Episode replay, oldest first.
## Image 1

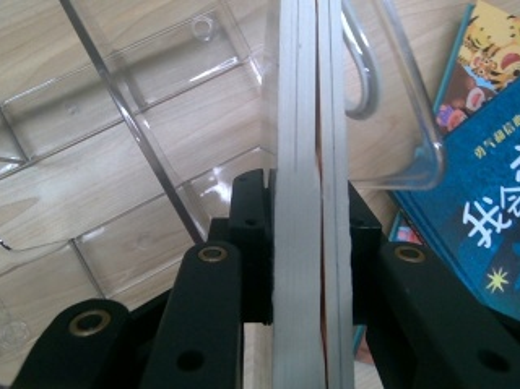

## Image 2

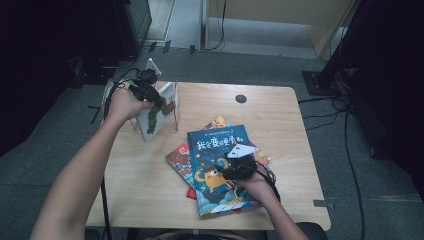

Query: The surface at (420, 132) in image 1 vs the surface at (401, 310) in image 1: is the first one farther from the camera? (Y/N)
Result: Y
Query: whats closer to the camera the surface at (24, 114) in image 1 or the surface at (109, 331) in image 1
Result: The surface at (109, 331) in image 1
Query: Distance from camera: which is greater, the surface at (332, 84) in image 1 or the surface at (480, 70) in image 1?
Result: The surface at (480, 70) in image 1
